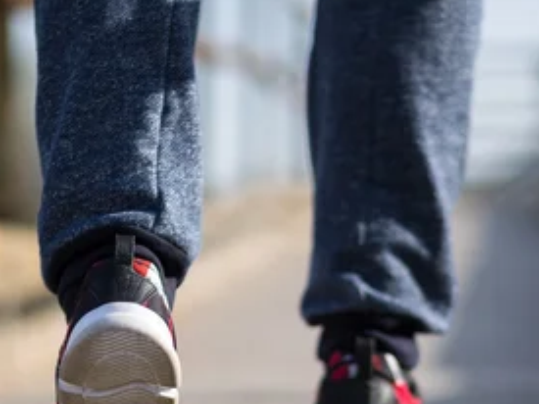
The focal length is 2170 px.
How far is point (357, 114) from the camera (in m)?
1.777
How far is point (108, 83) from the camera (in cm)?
152.3
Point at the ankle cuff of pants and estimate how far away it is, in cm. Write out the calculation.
Location: (106, 242)
Edges: (49, 261), (181, 250)
Size in the image = √((181 - 49)² + (261 - 250)²) = 132 px
Actual size ≈ 9.4 cm
Depth = focal length × actual size / size in the image = 2170 × 9.4 / 132 = 154.5 cm
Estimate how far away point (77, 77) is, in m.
1.528
